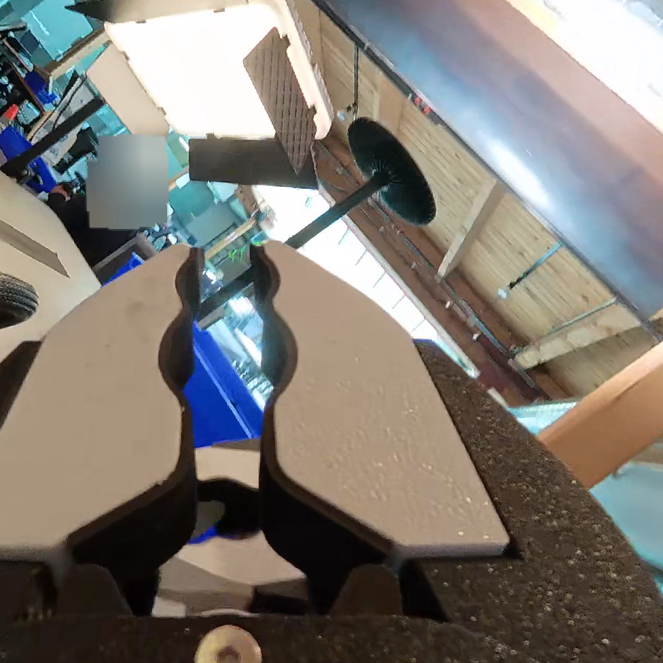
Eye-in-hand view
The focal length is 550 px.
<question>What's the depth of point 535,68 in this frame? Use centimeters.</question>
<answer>235.5 cm</answer>
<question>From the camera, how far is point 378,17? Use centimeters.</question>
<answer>255.1 cm</answer>
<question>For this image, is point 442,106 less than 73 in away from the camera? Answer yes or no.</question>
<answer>no</answer>
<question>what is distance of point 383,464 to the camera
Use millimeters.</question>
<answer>77 mm</answer>
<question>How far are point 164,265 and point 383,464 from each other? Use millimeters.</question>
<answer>62 mm</answer>
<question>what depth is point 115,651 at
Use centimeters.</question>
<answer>5.0 cm</answer>
